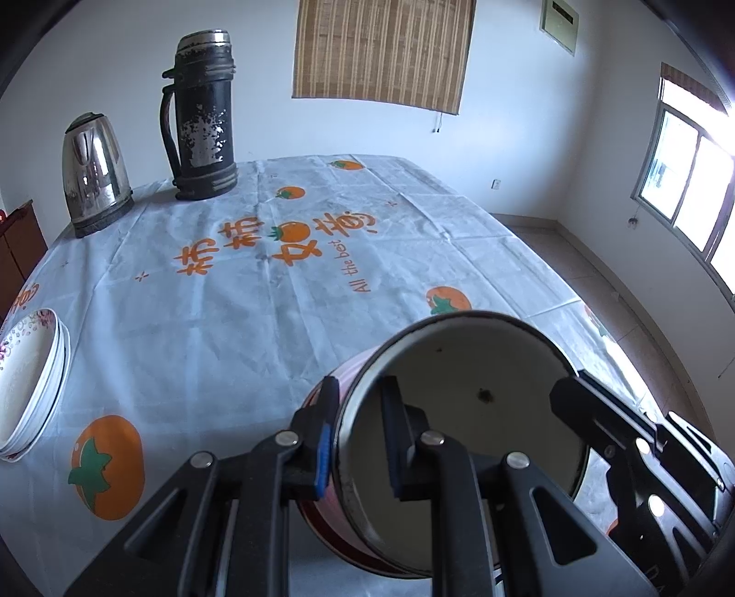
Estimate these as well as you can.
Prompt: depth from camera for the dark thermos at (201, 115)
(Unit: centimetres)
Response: 32.8 cm

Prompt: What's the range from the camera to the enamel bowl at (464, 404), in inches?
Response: 5.2 in

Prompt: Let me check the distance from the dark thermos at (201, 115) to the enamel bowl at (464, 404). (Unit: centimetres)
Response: 53.5 cm

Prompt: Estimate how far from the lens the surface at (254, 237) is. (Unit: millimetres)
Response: 345 mm

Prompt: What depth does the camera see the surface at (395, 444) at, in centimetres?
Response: 7.7 cm

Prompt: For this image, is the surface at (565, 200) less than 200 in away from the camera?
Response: yes

